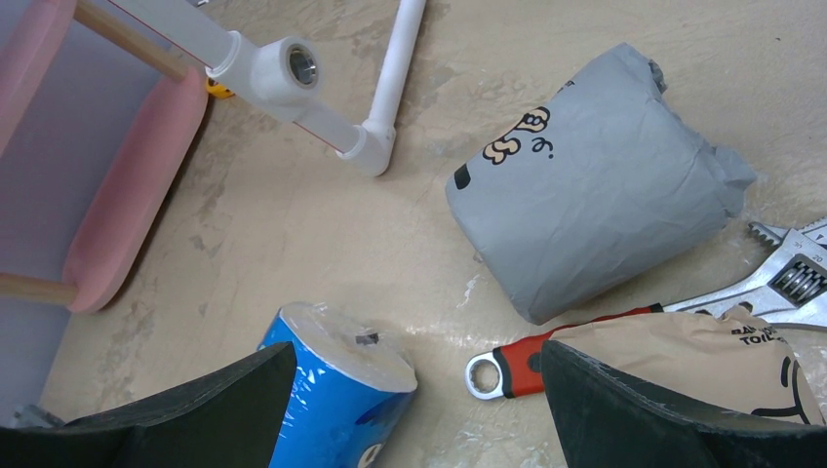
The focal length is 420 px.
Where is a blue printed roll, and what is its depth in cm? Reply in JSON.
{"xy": [354, 382], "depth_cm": 24.6}
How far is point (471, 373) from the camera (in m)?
0.30
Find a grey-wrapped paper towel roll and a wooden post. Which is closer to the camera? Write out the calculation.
Grey-wrapped paper towel roll: at (601, 189), depth ≈ 20.3 cm
Wooden post: at (119, 33), depth ≈ 53.9 cm
Compare the depths: 20.3 < 53.9
Closer to the camera: grey-wrapped paper towel roll
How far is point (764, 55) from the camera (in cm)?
26.9
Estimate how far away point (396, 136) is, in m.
0.41
